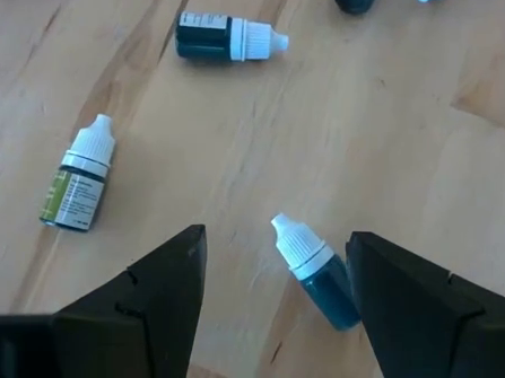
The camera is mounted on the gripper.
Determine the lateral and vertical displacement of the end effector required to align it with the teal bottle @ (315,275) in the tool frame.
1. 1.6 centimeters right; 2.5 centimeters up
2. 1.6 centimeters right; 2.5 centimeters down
2.
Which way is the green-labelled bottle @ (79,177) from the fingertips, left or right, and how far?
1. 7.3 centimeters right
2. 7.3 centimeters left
2.
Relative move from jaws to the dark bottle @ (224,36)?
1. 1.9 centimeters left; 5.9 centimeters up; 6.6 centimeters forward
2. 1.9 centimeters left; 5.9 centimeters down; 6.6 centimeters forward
1.
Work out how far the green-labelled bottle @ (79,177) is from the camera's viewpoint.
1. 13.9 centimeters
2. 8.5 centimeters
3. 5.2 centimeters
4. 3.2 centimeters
1.
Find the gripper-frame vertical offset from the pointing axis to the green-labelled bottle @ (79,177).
0.8 centimeters up.
